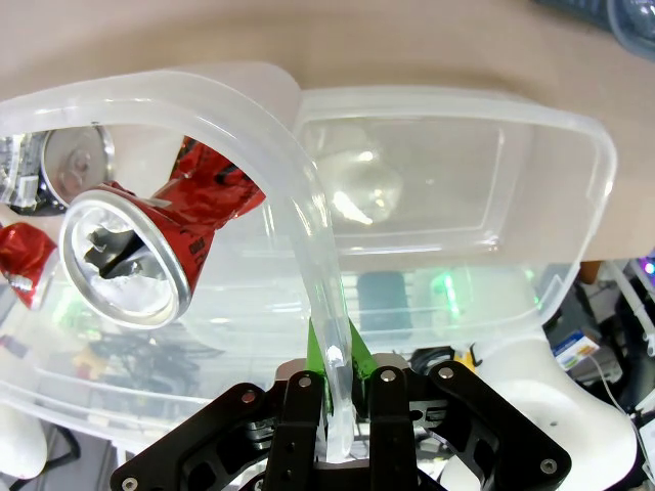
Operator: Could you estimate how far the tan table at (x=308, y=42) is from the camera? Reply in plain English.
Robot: 239 mm or so.
